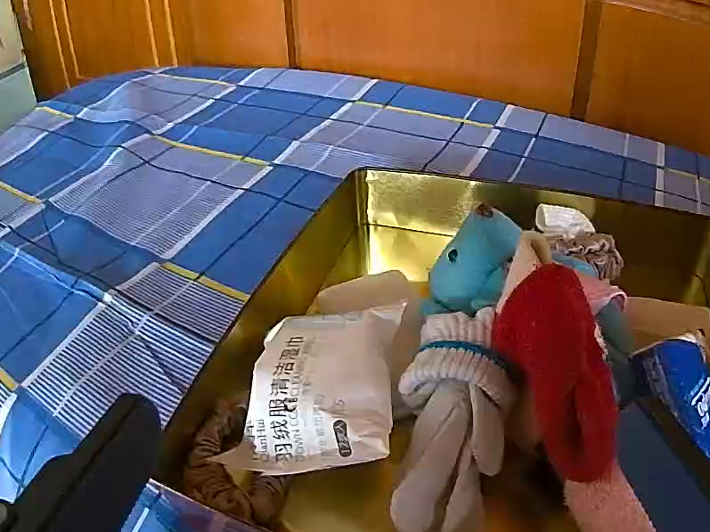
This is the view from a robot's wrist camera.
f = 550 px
Q1. Give me the direct distance from the brown scrunchie at (211, 485) to the teal plush toy at (469, 275). Answer in a sentence.
A1. The straight-line distance between the brown scrunchie at (211, 485) and the teal plush toy at (469, 275) is 0.171 m.

Q2. Give me the direct distance from the shallow gold tray at (384, 219) to the white printed packet at (320, 400). Answer in a sentence.
A2. The straight-line distance between the shallow gold tray at (384, 219) and the white printed packet at (320, 400) is 0.211 m.

Q3. Estimate depth: the brown scrunchie at (211, 485). Answer in a sentence.
A3. Along the camera's viewing axis, the brown scrunchie at (211, 485) is 0.224 m out.

Q4. Estimate the distance between the camera and the teal plush toy at (469, 275). Answer in a sentence.
A4. In this image, the depth of the teal plush toy at (469, 275) is roughly 0.295 m.

